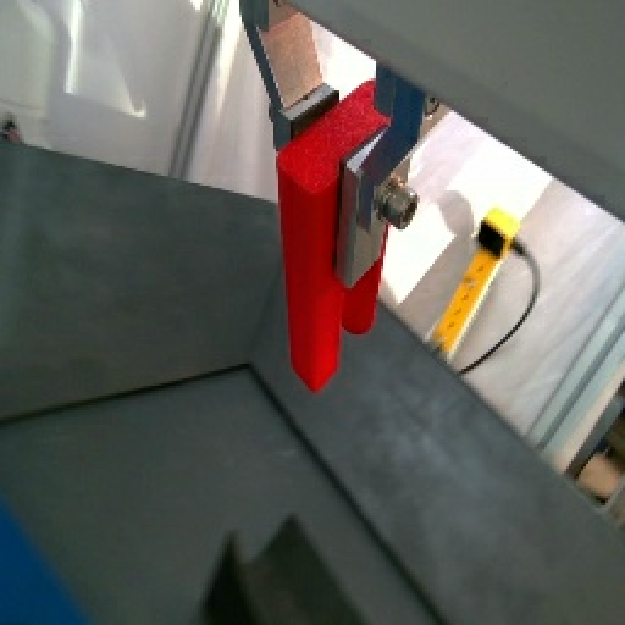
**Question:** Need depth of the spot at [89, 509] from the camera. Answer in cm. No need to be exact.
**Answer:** The camera is 35 cm from the spot at [89, 509].

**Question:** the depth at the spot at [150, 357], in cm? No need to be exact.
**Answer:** About 47 cm from the camera.

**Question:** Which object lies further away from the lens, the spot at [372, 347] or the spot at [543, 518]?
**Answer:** The spot at [372, 347] is more distant.

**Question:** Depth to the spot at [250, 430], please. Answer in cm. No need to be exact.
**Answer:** 51 cm.

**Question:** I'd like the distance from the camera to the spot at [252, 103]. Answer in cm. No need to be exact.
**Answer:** I'd say 90 cm.

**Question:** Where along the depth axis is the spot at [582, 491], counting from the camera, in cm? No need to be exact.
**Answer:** Somewhere near 47 cm.

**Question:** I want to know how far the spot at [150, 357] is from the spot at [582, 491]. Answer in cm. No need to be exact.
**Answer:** It's about 55 cm.

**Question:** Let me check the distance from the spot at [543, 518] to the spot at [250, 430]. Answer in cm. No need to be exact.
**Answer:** I'd say 37 cm.

